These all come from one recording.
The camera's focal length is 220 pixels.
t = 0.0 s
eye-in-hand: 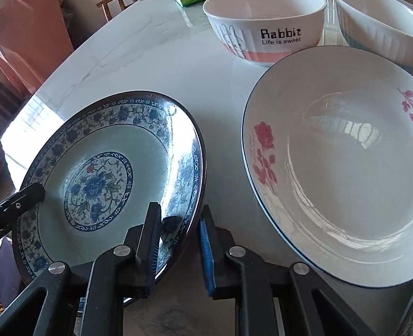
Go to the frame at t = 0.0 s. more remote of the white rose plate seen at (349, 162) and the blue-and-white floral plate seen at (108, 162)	blue-and-white floral plate
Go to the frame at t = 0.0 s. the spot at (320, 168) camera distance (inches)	4.8
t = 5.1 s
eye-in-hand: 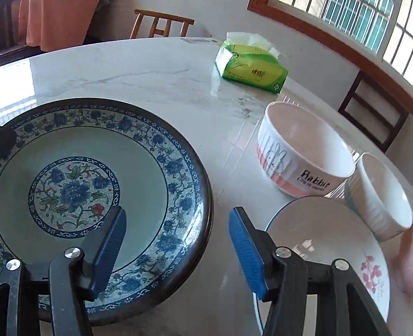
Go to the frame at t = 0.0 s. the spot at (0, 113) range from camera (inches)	60.0
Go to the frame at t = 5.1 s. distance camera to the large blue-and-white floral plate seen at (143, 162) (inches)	6.9
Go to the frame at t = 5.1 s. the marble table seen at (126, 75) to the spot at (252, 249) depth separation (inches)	8.4
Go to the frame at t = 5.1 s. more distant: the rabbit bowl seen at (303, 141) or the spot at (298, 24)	spot at (298, 24)
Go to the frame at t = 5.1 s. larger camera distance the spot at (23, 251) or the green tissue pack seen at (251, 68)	green tissue pack seen at (251, 68)
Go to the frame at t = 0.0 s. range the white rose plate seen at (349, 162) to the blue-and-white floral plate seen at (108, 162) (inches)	7.1
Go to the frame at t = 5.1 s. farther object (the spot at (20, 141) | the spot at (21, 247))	spot at (20, 141)
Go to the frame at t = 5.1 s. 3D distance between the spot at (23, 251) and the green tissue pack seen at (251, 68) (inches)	16.9
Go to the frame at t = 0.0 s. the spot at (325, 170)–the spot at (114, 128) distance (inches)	6.7
